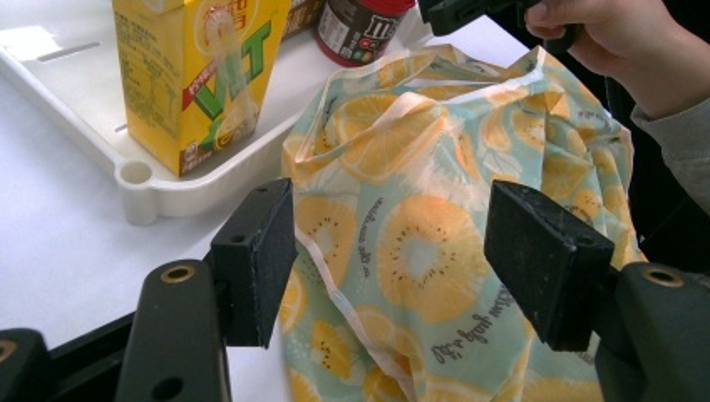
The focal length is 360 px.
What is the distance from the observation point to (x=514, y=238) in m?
0.087

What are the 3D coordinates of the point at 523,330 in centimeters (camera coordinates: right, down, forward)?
(5.1, 3.9, 11.0)

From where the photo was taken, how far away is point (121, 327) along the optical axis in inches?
2.50

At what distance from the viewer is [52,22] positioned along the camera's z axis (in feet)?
0.748

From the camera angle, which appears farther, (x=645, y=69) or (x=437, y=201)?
(x=645, y=69)

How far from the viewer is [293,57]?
0.304 m

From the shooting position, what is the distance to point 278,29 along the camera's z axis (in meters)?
0.185

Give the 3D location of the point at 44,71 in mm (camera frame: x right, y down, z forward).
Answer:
(-180, -75, 209)

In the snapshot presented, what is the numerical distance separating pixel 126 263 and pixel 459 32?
44.2 centimetres

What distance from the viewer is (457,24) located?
27.5 cm

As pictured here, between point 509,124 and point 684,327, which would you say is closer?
point 684,327

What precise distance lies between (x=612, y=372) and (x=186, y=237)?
0.618 ft

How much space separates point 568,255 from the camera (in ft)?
0.224

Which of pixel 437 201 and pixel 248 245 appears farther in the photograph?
pixel 437 201

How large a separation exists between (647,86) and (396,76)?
7.58 inches

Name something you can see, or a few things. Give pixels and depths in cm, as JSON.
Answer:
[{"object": "bag", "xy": [419, 243], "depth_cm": 12.7}]

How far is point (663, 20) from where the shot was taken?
246mm

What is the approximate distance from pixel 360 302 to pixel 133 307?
0.107 m
